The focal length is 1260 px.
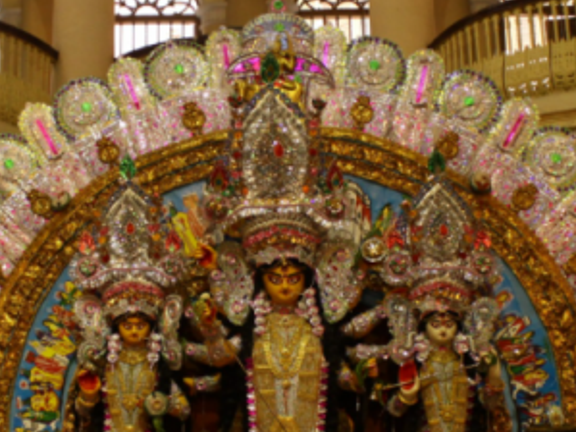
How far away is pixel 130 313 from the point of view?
5.87 metres

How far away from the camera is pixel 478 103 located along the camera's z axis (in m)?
6.59

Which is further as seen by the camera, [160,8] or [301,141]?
[160,8]

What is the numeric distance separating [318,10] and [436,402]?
37.0 feet

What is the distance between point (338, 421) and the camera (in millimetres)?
6108

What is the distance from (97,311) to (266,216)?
943 millimetres

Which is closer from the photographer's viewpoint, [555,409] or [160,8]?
[555,409]

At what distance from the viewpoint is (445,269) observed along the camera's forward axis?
19.5 feet

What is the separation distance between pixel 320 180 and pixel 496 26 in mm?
6684

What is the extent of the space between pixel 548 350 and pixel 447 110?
135 cm

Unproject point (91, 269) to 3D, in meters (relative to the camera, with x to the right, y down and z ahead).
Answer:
(-0.95, 0.26, 6.08)

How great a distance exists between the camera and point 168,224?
20.6 ft

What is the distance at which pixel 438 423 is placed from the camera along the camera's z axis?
582 cm

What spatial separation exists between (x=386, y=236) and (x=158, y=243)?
3.73ft

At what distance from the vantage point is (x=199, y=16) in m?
16.4

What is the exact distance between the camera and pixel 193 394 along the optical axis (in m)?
6.23

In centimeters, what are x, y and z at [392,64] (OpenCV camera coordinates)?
(54, -79, 670)

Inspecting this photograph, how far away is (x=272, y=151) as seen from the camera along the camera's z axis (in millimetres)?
6109

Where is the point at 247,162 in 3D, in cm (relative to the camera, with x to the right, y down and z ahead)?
(-20, -25, 615)

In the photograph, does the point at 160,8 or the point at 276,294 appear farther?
the point at 160,8

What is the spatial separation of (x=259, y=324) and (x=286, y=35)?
1.52 m
